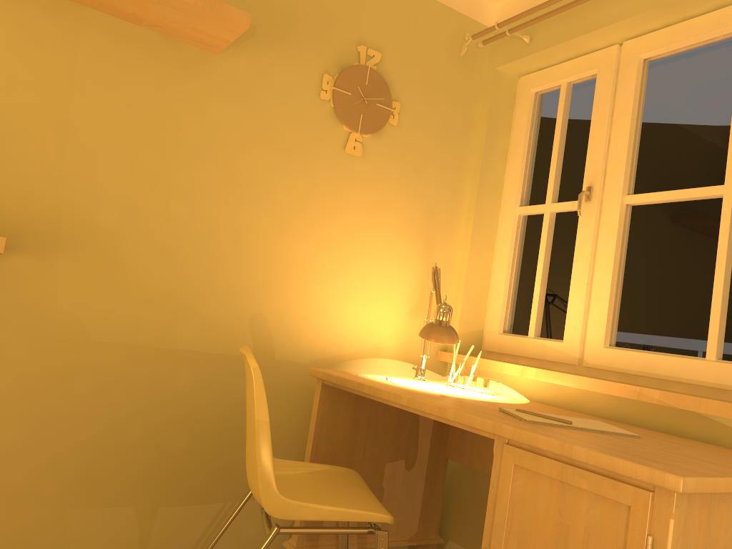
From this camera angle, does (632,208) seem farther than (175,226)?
Yes

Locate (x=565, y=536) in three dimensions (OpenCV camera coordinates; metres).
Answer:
(0.40, 0.53, 1.28)

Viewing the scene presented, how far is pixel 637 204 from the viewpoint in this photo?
7.36ft

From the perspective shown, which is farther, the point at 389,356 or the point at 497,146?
the point at 497,146

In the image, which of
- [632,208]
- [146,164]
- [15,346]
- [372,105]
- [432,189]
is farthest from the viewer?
[432,189]

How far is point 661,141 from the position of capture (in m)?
2.21

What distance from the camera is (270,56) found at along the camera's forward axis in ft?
7.49

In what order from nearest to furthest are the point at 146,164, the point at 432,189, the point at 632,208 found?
1. the point at 146,164
2. the point at 632,208
3. the point at 432,189

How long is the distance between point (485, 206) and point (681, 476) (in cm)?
180

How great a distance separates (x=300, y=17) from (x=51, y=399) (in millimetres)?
1566

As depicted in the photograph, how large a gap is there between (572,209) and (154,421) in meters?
1.72

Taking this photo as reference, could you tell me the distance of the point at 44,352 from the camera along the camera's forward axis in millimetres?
1905

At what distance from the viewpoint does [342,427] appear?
227 cm

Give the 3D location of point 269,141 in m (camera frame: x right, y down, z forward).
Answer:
(-0.35, -0.48, 2.29)

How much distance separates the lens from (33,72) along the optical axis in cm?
188

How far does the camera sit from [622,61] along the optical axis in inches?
93.4

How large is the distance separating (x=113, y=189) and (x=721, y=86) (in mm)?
1984

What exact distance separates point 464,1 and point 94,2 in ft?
5.10

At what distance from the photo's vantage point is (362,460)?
2313 millimetres

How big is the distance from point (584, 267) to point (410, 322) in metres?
0.72

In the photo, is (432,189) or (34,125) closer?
(34,125)

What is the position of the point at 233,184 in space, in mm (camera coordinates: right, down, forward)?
(-463, -314, 2215)

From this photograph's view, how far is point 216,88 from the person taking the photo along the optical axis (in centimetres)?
218
